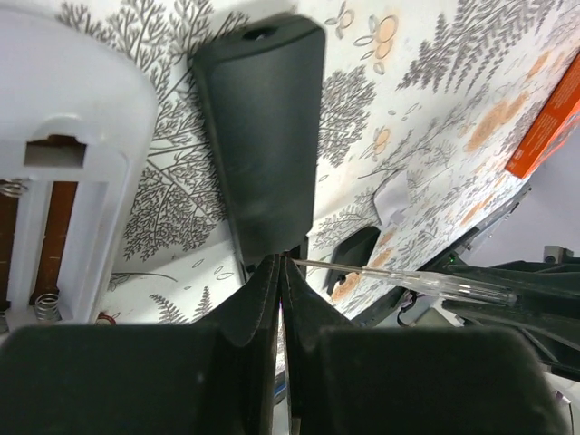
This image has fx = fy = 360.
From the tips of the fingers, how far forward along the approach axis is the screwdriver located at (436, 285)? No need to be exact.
~1 cm

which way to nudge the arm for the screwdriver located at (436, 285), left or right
right

